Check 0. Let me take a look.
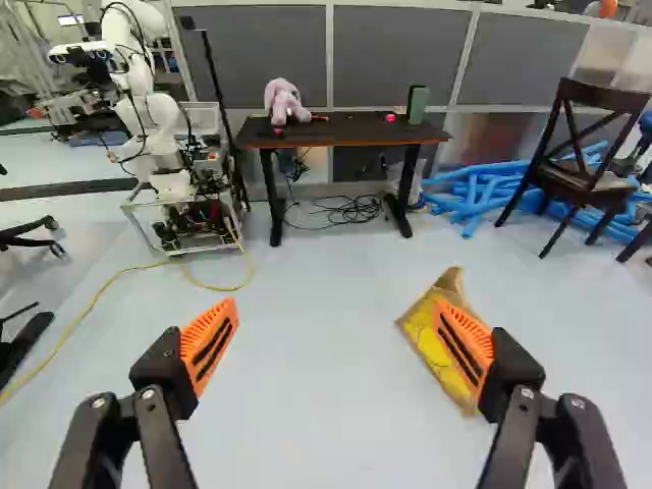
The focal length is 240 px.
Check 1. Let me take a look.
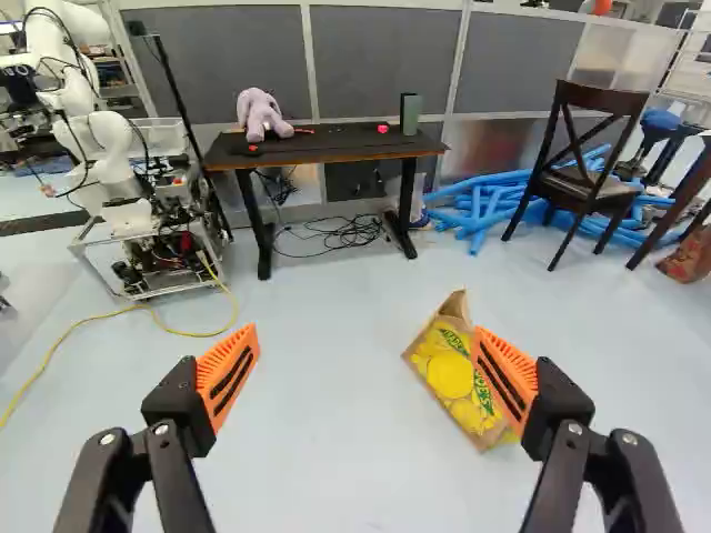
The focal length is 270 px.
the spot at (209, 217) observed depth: 1.35m
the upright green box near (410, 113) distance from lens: 1.33m
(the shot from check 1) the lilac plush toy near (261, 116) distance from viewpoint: 1.30m
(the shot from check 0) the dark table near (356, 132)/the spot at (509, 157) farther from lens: The spot at (509, 157)
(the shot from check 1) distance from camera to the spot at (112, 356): 1.11m
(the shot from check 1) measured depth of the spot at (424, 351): 1.03m
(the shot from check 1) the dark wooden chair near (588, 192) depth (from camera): 1.30m
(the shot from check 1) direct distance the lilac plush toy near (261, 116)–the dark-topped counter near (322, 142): 0.33m
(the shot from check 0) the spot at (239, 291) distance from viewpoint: 1.29m
